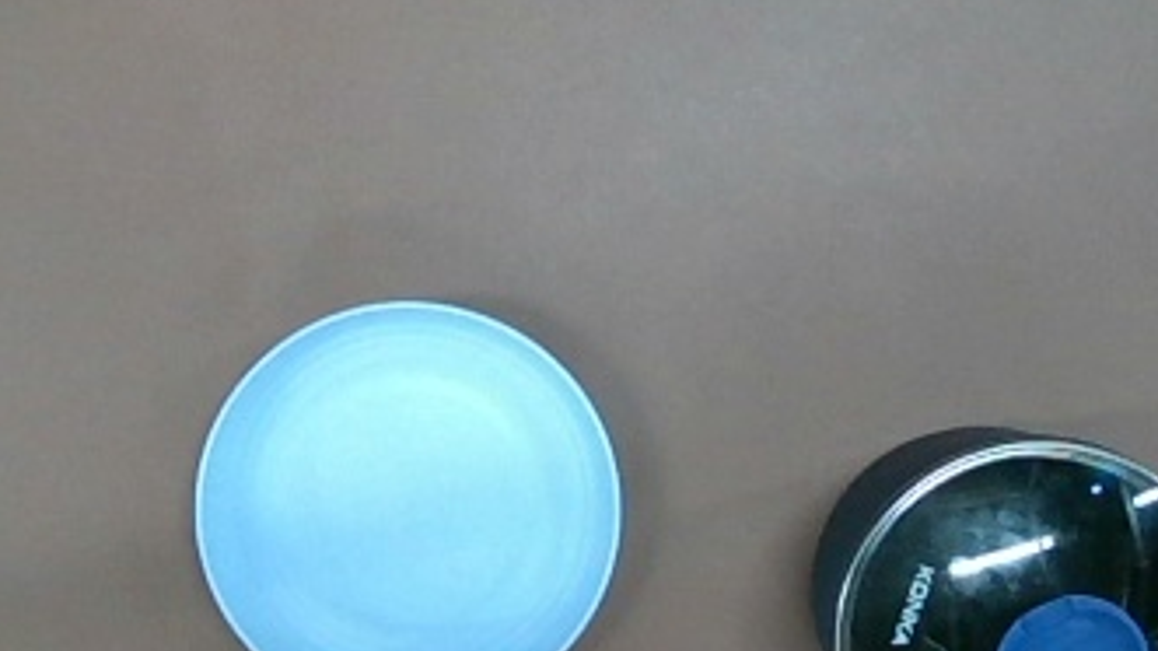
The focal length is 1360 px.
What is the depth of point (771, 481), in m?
0.656
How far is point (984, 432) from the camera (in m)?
0.629
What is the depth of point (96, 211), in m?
0.647
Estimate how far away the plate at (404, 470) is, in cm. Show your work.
Actual span ~ 20.0 cm
Edges: (197, 511), (620, 511)
Span in the image = 620 - 197 = 423 px
Depth = focal length * actual span / span in the image = 1360 * 20.0 / 423 = 64.3 cm
